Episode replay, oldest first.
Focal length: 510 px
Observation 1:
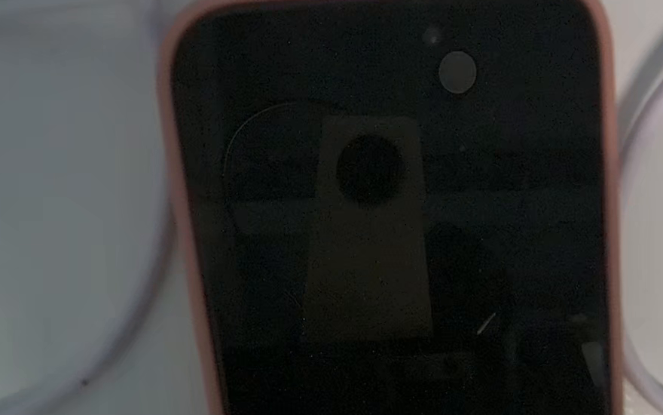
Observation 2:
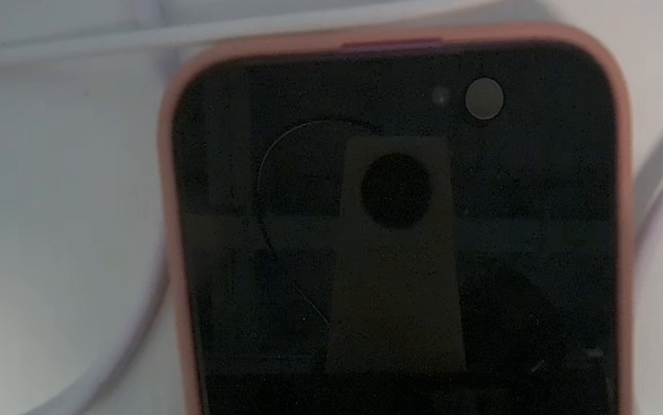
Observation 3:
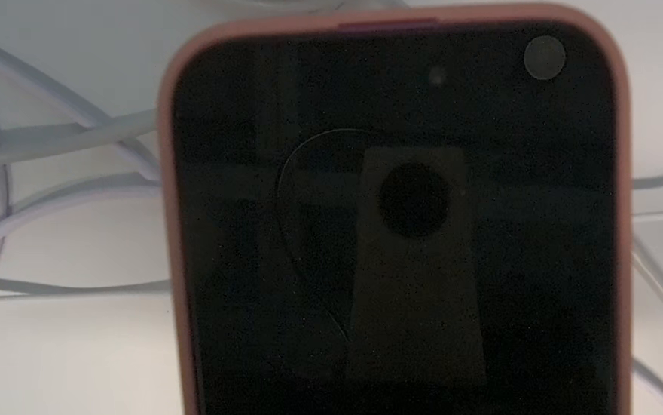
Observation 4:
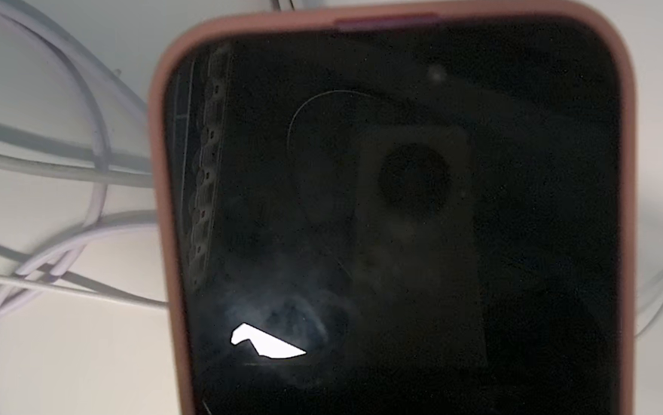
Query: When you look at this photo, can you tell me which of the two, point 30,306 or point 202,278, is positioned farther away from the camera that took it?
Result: point 30,306
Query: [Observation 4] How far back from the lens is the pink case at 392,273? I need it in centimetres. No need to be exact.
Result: 7
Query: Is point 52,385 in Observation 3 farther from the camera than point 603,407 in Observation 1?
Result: yes
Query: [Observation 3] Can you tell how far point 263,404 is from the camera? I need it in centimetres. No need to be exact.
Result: 8
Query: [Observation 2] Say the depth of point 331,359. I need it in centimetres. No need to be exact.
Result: 8
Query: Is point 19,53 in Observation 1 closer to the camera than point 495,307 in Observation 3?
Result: no
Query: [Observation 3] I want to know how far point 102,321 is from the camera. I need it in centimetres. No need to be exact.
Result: 18
